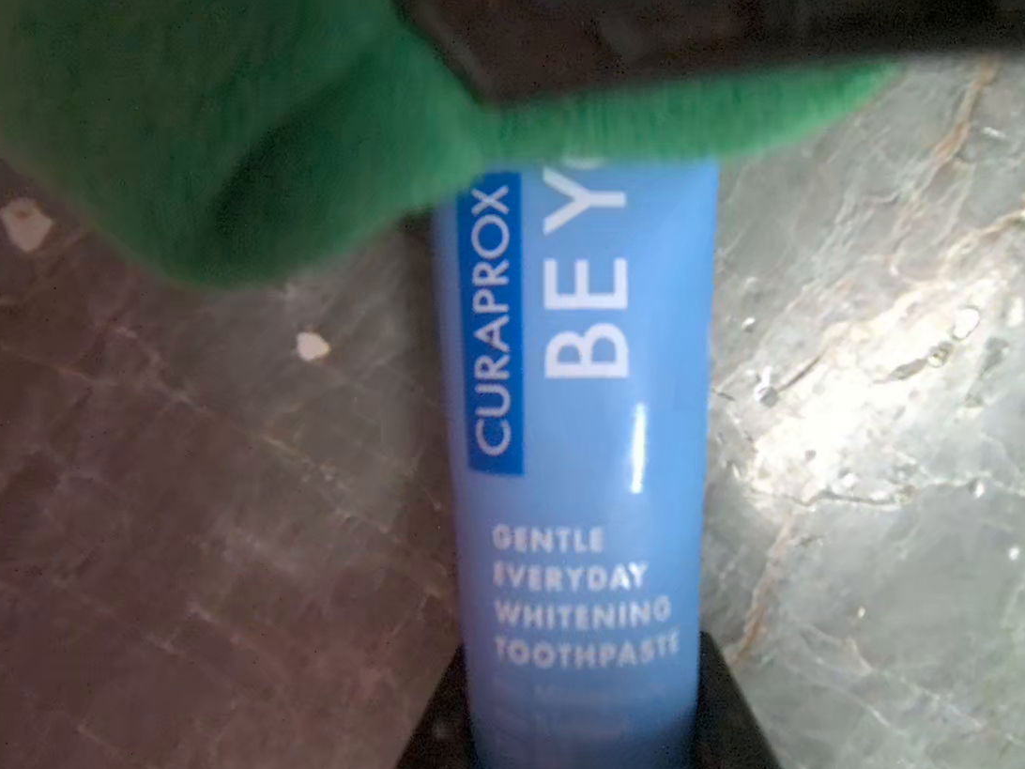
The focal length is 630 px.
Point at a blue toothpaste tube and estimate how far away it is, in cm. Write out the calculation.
Position in the image: (576, 435)
Opposite edges: (455, 520), (703, 520)
Span in the image = 703 - 455 = 248 px
Real span: about 2.9 cm
Distance = focal length * real span / span in the image = 630 * 2.9 / 248 = 7.4 cm
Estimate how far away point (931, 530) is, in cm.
9.6
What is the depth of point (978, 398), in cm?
9.4
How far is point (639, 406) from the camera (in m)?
0.07
